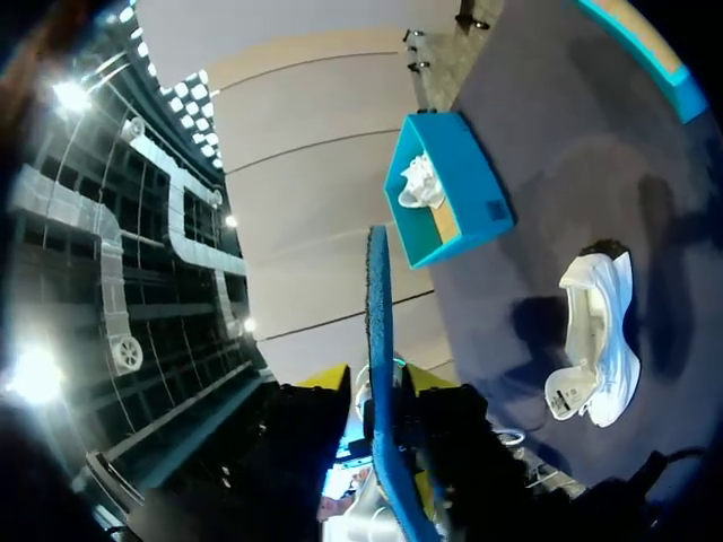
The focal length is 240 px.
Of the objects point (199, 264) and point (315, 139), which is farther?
point (199, 264)

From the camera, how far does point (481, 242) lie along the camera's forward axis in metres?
0.549

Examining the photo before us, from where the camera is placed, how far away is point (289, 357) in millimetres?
1687

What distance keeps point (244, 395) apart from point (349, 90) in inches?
263.47

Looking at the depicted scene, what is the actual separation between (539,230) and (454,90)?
165.1cm

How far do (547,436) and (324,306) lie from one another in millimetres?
1579

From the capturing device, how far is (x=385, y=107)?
170.6cm

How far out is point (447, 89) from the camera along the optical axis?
137.0 centimetres

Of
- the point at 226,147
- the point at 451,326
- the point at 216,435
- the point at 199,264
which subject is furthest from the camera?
the point at 199,264

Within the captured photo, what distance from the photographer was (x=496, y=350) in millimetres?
615

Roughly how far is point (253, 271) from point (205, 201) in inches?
199.89

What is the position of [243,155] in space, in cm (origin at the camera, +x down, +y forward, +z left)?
(-102.0, 155.9, 111.7)

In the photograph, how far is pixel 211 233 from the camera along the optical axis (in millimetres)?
5240

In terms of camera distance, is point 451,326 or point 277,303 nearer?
point 451,326

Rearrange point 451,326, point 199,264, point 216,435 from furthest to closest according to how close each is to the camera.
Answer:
1. point 199,264
2. point 216,435
3. point 451,326

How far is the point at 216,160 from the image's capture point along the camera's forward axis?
4.321m

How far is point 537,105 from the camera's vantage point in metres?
0.247

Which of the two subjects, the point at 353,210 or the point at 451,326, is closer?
the point at 451,326

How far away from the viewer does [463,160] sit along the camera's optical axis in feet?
1.396

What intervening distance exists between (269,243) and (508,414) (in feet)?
6.288

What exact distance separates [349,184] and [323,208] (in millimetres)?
288

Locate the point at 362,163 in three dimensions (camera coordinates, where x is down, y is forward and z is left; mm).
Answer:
(-952, 1815, 130)

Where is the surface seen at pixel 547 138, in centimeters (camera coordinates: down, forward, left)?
(-22.8, 26.4, -27.7)
